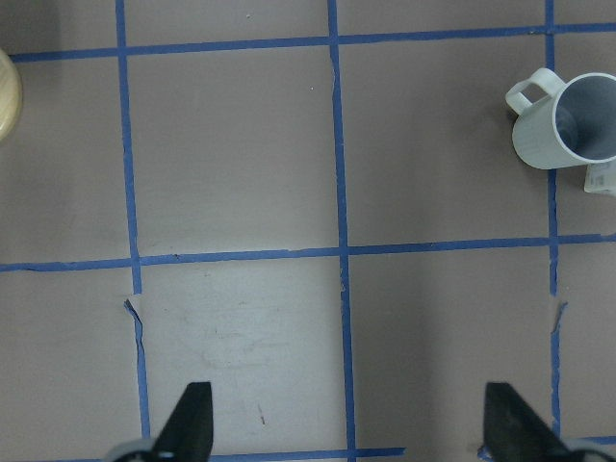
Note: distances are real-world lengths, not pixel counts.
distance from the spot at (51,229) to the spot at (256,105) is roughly 27.7 cm
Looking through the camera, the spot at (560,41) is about 50.1 cm away.
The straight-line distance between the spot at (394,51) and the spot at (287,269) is 27.5 cm.
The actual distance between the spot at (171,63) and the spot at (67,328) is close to 33.0 cm.
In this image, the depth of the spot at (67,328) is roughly 52.0 cm.
